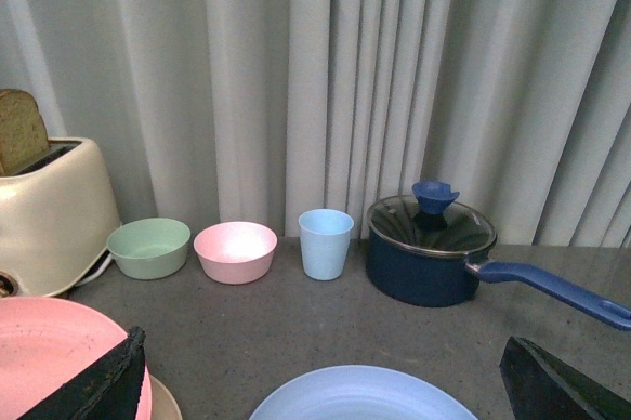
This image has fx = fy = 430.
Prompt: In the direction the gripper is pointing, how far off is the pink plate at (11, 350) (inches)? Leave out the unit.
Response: 9.0

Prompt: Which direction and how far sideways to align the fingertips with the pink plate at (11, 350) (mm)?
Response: left 268

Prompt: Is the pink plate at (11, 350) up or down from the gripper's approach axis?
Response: down

